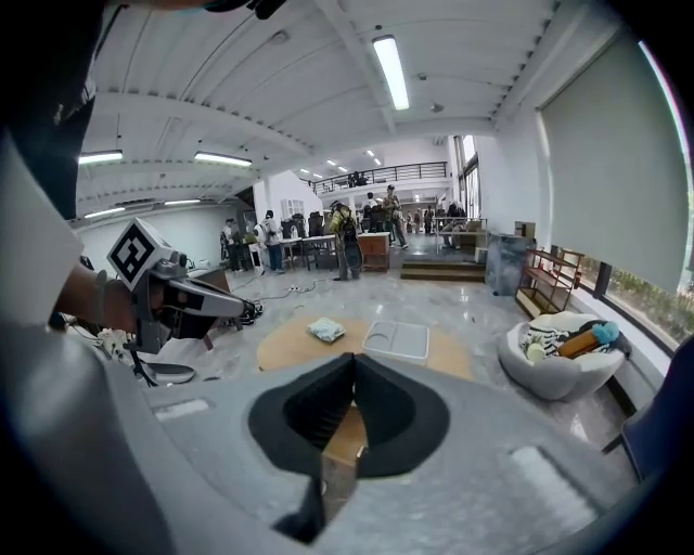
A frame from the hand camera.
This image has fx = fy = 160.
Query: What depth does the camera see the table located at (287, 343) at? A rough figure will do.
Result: Depth: 32 inches.
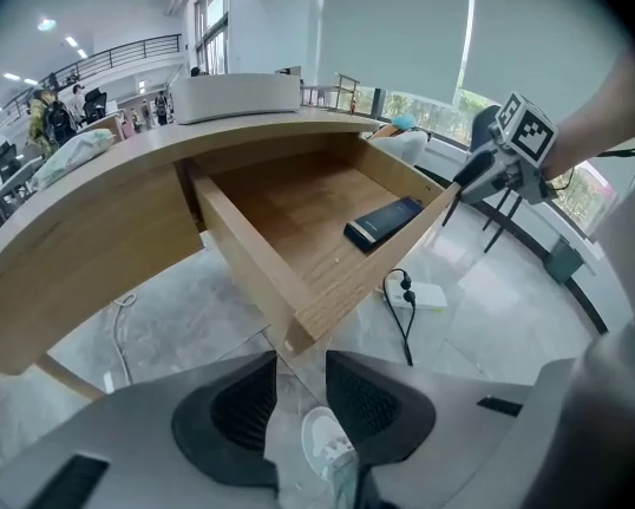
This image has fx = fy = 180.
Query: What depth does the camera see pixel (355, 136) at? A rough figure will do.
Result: Depth: 14 inches.
